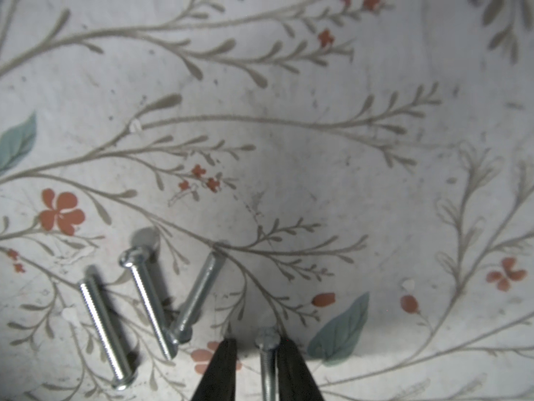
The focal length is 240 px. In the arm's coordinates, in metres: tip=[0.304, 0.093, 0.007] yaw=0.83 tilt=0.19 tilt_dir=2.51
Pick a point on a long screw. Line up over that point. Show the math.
Long screw: at (268, 340)
Spot straight below the gripper: (262, 354)
Gap right in the picture ≈ 0.002 m
Gap up in the picture ≈ 0.006 m
Picture right, in the arm's axes = (cos(yaw), sin(yaw)) = (cos(0.83), sin(0.83)) = (0.675, 0.738)
Picture up, in the arm's axes = (-sin(yaw), cos(yaw)) = (-0.738, 0.675)
Move = gap right · picture right + gap up · picture up = 0.002 · (0.675, 0.738) + 0.006 · (-0.738, 0.675) = (-0.003, 0.006) m
New position = tip + move = (0.304, 0.093) + (-0.003, 0.006) = (0.301, 0.099) m
Distance to move = √((-0.003)² + 0.006²) = 0.007 m
Already lined up (within 0.02 m)? 0.007 < 0.02, so yes
